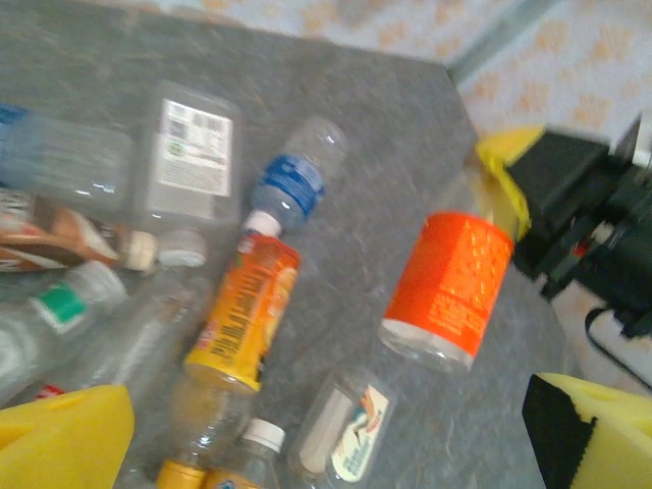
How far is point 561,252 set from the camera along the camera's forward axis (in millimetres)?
224

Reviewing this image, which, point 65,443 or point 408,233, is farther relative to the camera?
point 408,233

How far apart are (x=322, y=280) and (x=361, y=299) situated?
53mm

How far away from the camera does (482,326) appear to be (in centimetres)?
22.6

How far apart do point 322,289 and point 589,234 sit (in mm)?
269

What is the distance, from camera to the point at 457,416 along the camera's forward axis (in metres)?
0.473

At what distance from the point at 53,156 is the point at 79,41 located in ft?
0.593

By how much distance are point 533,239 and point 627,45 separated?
0.511 m

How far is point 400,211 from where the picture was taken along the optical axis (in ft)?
1.788

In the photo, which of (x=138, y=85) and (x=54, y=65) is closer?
(x=54, y=65)

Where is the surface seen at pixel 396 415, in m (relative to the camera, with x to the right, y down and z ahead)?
(0.082, 0.183, 0.430)

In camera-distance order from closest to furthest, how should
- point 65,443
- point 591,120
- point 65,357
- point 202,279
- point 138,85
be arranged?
point 65,443, point 65,357, point 202,279, point 138,85, point 591,120

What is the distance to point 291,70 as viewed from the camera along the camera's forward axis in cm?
53.0

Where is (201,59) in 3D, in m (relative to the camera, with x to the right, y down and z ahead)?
(-0.138, -0.214, 0.458)

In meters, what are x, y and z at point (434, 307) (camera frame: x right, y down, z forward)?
(0.063, 0.034, 0.221)

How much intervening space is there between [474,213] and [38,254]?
0.291m

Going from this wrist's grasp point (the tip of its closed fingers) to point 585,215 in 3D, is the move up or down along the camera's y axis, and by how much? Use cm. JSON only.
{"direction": "up", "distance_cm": 5.1}

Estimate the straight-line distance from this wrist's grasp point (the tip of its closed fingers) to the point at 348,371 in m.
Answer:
0.339

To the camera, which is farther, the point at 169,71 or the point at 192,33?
the point at 192,33

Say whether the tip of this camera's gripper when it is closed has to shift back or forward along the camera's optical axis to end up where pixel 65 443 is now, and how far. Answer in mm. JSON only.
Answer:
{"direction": "back", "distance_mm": 20}

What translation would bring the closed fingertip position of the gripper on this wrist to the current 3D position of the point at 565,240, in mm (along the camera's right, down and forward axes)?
(132, -37, 123)

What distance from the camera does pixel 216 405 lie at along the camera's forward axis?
29.5 centimetres

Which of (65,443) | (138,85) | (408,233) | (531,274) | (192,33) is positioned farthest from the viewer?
(408,233)

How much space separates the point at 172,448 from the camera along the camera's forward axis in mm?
300

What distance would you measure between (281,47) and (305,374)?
16.51 inches

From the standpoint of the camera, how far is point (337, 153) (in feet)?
1.438

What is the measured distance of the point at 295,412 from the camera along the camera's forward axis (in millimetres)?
374
